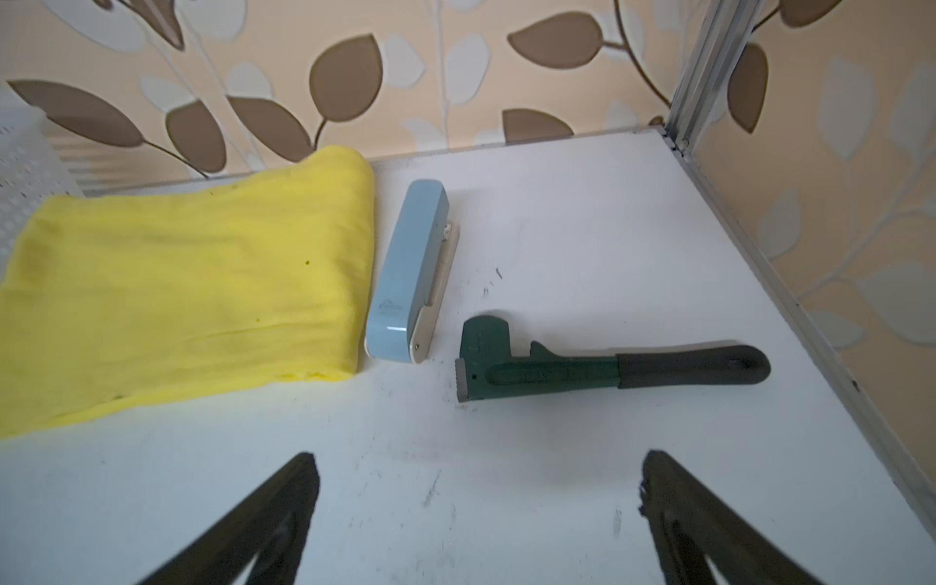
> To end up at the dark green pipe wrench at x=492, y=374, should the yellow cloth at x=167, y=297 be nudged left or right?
right
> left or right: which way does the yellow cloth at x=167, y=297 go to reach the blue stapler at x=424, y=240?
right
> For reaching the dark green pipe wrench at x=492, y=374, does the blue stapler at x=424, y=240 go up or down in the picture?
down
